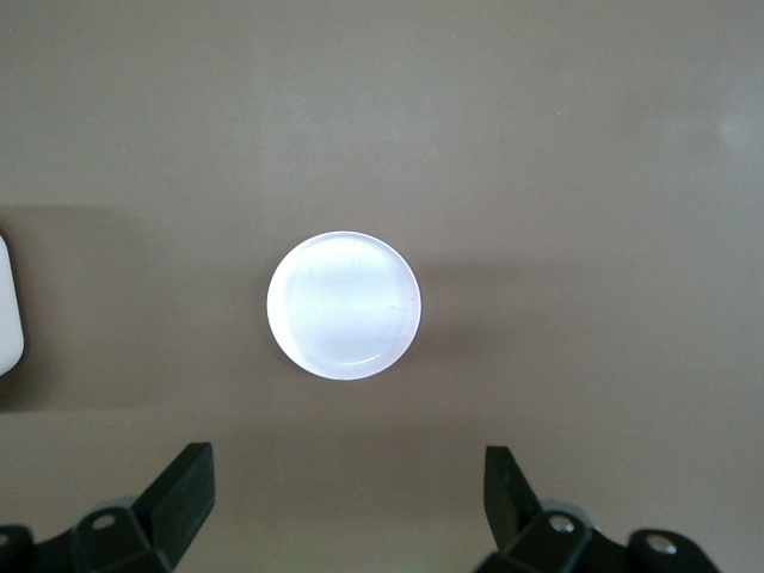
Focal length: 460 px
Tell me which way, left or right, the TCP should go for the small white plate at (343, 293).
Left, judging by the image.
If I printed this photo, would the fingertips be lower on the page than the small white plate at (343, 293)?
Yes.
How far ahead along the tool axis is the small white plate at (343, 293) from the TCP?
I'd say 41.1 cm.
